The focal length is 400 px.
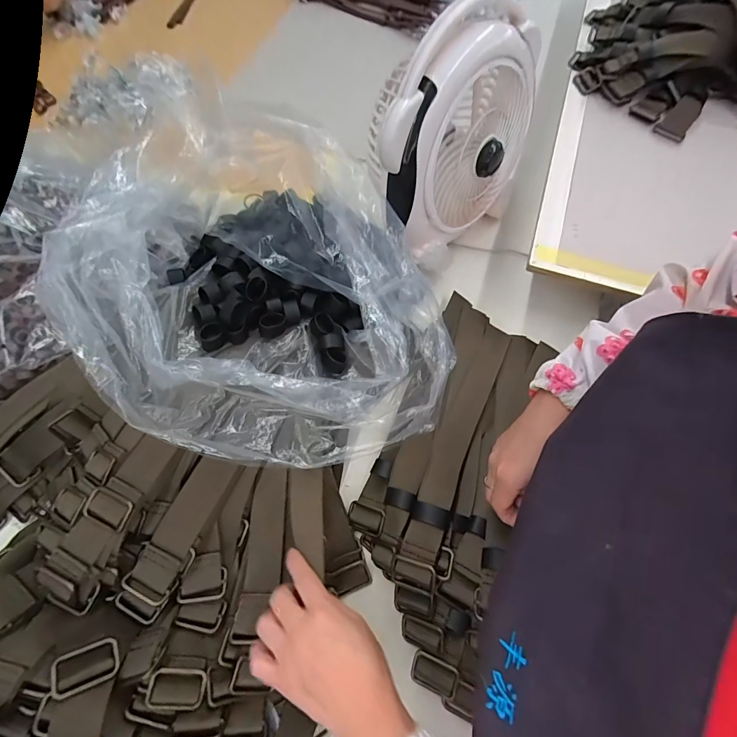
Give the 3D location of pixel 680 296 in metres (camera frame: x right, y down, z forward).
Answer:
(0.253, -0.058, 0.324)

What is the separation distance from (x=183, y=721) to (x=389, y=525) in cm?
23.1

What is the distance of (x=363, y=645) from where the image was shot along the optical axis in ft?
0.961

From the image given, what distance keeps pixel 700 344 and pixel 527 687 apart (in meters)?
0.188

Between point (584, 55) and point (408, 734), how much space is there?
0.897 metres

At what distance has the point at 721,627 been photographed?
0.467ft

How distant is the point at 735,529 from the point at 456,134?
430 mm

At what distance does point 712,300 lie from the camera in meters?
0.309

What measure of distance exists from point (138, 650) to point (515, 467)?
0.354m

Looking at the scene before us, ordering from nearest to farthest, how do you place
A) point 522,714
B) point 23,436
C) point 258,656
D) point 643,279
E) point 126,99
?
point 522,714 < point 258,656 < point 23,436 < point 643,279 < point 126,99

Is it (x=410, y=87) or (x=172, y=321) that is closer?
(x=410, y=87)

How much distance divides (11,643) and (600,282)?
0.681m

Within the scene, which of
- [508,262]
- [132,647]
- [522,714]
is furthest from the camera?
[508,262]

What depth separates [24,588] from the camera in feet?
1.161

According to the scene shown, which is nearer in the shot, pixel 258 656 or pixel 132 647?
pixel 258 656

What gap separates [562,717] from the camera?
178mm

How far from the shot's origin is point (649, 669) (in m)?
0.155

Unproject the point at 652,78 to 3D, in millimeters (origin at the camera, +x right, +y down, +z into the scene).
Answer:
(429, -438, 604)

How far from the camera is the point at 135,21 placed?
81.4cm

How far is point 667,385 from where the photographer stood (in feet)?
0.687

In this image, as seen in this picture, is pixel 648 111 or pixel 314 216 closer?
pixel 314 216

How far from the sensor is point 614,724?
6.31 inches

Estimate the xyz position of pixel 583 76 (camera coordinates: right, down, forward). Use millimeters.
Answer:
(342, -465, 636)
